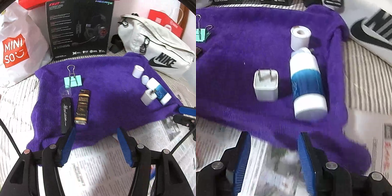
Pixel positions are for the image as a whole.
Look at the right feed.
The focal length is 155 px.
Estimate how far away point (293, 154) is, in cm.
16.1
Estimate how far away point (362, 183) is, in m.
0.065
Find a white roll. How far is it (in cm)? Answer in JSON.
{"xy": [300, 36], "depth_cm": 20.7}
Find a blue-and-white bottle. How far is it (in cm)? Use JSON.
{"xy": [307, 86], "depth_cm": 16.0}
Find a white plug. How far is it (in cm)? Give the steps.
Position in the image: (266, 84)
Edge pixels: (265, 69), (265, 101)
Span in pixels = 101 - 69 = 32 px
True span ≈ 3.8 cm
Distance = focal length * true span / span in pixels = 155 * 3.8 / 32 = 18.4 cm
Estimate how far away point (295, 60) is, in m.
0.181
